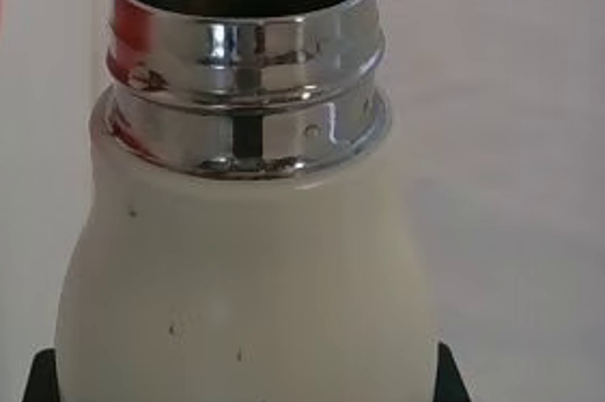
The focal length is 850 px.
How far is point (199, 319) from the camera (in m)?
0.125
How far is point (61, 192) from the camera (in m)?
0.427
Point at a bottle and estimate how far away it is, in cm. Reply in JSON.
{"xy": [248, 334], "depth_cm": 12.4}
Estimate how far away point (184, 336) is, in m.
0.126
